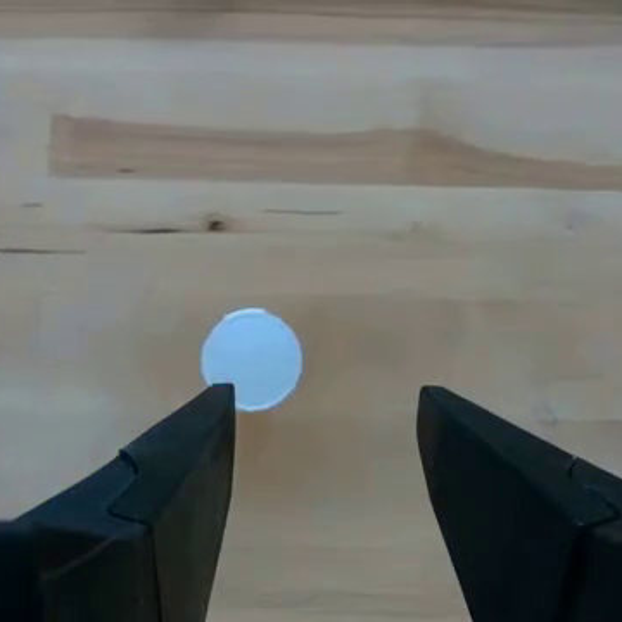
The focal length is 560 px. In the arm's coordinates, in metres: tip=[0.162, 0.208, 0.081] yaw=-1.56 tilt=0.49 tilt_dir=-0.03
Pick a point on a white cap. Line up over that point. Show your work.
White cap: at (253, 346)
Going straight down, the gripper lands at: (307, 403)
Gap right in the image ≈ -0.018 m
Gap up in the image ≈ 0.017 m
Image right, in the arm's axes = (cos(yaw), sin(yaw)) = (cos(-1.56), sin(-1.56)) = (0.011, -1.000)
Image up, in the arm's axes = (-sin(yaw), cos(yaw)) = (1.000, 0.011)
Move = gap right × image right + gap up × image up = -0.018 × (0.011, -1.000) + 0.017 × (1.000, 0.011) = (0.017, 0.018) m
Goal = tip + move = (0.162, 0.208) + (0.017, 0.018) = (0.179, 0.226) m
Length of the move = √(0.017² + 0.018²) = 0.025 m
Already lined up (within 0.02 m)? 0.025 ≥ 0.02, so no
